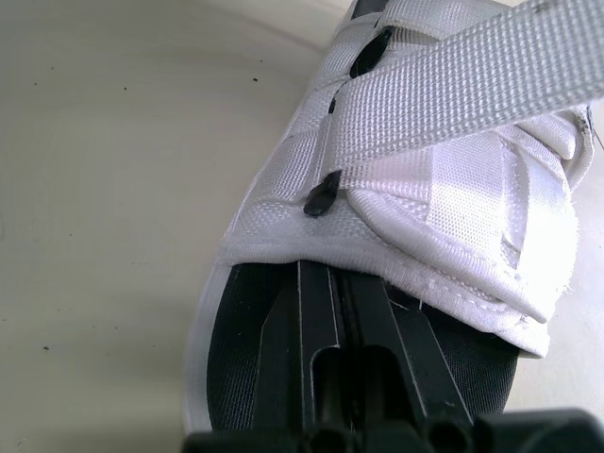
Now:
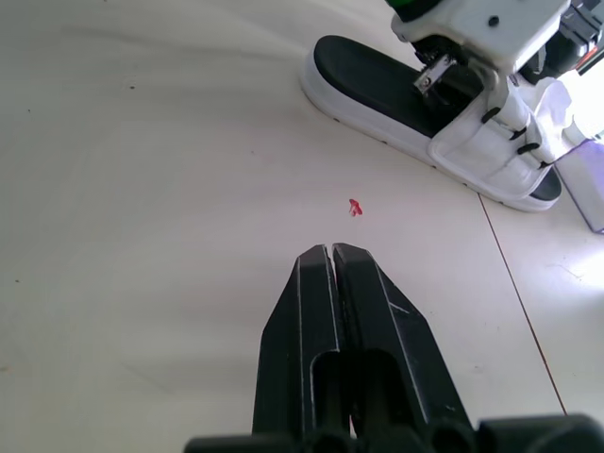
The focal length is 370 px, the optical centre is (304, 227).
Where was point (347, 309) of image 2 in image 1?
on the gripper
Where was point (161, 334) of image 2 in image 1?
out of view
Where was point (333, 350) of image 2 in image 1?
on the gripper
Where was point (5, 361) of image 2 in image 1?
out of view
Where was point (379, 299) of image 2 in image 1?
on the gripper
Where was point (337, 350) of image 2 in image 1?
on the gripper
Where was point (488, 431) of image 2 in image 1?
on the gripper
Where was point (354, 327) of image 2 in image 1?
on the gripper
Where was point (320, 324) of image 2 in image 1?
on the gripper
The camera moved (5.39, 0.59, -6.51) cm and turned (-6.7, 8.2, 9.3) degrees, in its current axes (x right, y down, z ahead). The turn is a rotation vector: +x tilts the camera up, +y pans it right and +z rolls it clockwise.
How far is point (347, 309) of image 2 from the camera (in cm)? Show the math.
In image 1: it moves with the camera, so can't triangulate
Depth ~ 7.0 cm
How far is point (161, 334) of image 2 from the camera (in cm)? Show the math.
In image 1: out of view, so can't triangulate
Depth ~ 14.0 cm
